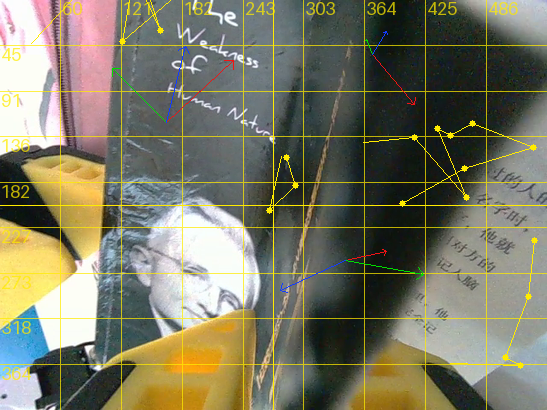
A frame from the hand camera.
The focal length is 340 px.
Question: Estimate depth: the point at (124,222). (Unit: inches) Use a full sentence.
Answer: The point at (124,222) lies at roughly 5.0 inches from the camera.

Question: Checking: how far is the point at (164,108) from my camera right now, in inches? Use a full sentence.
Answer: From the viewpoint of this photo, the point at (164,108) is 4.3 inches away.

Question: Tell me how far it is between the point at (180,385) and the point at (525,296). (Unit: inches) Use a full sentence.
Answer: The direct distance between the point at (180,385) and the point at (525,296) works out to 3.5 inches.

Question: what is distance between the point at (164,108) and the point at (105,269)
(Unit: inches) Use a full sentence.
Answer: As the crow flies, the point at (164,108) to the point at (105,269) is 2.9 inches.

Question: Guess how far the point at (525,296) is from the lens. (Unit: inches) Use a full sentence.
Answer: As far as I can tell, the point at (525,296) is 3.5 inches from the camera.

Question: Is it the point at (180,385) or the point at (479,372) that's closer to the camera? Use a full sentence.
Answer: Of the point at (180,385) and the point at (479,372), the lower depth value goes to the point at (180,385).

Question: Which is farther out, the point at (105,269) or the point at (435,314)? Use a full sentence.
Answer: Between the point at (105,269) and the point at (435,314), the greater distance from the camera belongs to the point at (105,269).

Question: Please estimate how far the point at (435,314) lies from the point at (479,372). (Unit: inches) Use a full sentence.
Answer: The estimated distance from the point at (479,372) to the point at (435,314) is 0.8 inches.

